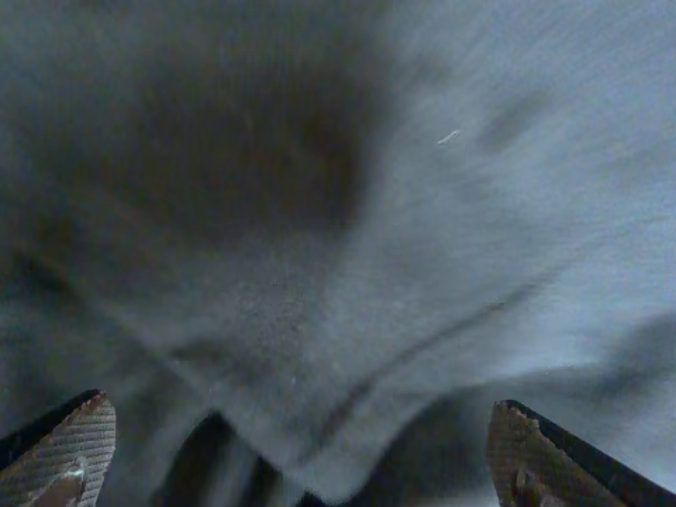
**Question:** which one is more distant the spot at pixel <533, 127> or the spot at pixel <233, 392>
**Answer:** The spot at pixel <233, 392>.

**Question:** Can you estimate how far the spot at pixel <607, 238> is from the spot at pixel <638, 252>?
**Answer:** That's roughly 0.011 metres.

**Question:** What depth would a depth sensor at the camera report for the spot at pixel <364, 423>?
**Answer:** Its depth is about 0.151 metres.

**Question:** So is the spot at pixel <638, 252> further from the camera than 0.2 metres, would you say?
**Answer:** no

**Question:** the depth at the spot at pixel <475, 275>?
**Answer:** Approximately 0.133 metres.

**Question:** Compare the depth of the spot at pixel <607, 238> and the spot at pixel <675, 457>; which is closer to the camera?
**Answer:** The nearer one is the spot at pixel <607, 238>.

